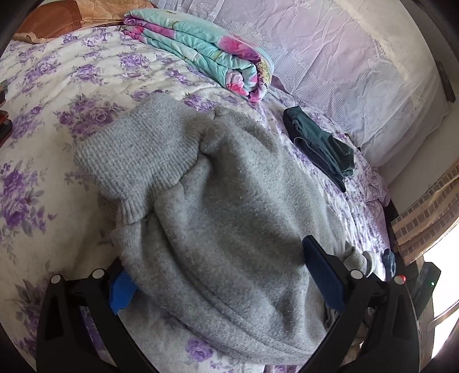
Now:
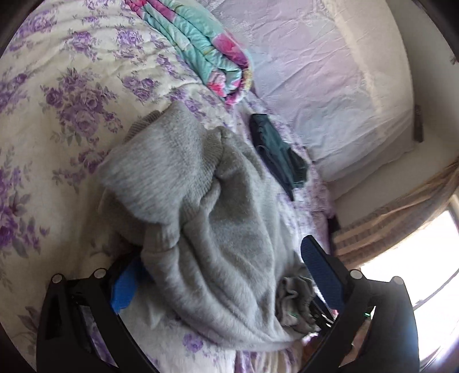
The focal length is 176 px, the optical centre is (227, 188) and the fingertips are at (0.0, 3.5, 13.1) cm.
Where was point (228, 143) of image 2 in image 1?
[223, 119]
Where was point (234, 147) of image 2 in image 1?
[229, 122]
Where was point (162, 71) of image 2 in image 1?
[172, 81]
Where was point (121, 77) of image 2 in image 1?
[130, 93]
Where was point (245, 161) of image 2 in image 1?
[234, 130]
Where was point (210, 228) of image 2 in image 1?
[194, 208]
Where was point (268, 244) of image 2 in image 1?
[289, 229]
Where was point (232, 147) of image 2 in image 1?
[224, 121]
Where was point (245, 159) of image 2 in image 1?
[236, 129]
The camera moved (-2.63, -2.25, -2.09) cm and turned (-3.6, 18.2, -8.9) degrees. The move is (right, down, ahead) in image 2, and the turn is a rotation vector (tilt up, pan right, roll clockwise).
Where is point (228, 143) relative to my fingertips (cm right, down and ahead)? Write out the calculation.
Same point in image 1: (223, 119)
Lens distortion: small
Corrected for the turn = (223, 119) rotated by (3.6, -18.2, 8.9) degrees = (177, 98)
Parallax in x = 177 - 228 = -51 px
Pixels from centre = 177 - 227 = -50 px
Depth = (focal length × move right - pixels from centre × move ahead) / parallax = (176 × (-2.63) - (-50) × (-2.09)) / (-51) = (-462.88 - 104.5) / (-51) = -567.38 / (-51) = 11.1 cm
Right of the camera = (x - centre x) × depth / focal length = (228 - 227) × 11.1 / 176 = 0.1 cm
Down from the camera = (y - centre y) × depth / focal length = (143 - 188) × 11.1 / 176 = -2.8 cm
Offset = (right, down, depth) - fingertips = (0.1, -2.8, 11.1) - (0.0, 3.5, 13.1) = (0.1, -6.3, -2.0) cm
Is that point where the fingertips would close? no
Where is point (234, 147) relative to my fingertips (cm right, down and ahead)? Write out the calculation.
Same point in image 1: (229, 122)
Lens distortion: small
Corrected for the turn = (229, 122) rotated by (3.6, -18.2, 8.9) degrees = (183, 103)
Parallax in x = 183 - 234 = -51 px
Pixels from centre = 183 - 227 = -44 px
Depth = (focal length × move right - pixels from centre × move ahead) / parallax = (176 × (-2.63) - (-44) × (-2.09)) / (-51) = (-462.88 - 91.96) / (-51) = -554.84 / (-51) = 10.9 cm
Right of the camera = (x - centre x) × depth / focal length = (234 - 227) × 10.9 / 176 = 0.4 cm
Down from the camera = (y - centre y) × depth / focal length = (147 - 188) × 10.9 / 176 = -2.5 cm
Offset = (right, down, depth) - fingertips = (0.4, -2.5, 10.9) - (0.0, 3.5, 13.1) = (0.4, -6.0, -2.2) cm
Is that point where the fingertips would close? no
